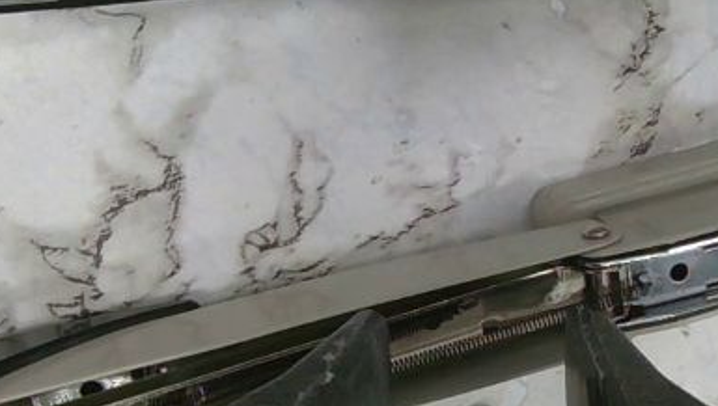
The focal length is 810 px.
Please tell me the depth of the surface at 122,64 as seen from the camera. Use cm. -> 15.7 centimeters
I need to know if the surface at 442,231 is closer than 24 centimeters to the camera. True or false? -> true
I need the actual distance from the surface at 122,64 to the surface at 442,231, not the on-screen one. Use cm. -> 7.0 centimeters
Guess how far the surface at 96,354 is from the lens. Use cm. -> 15.2 centimeters
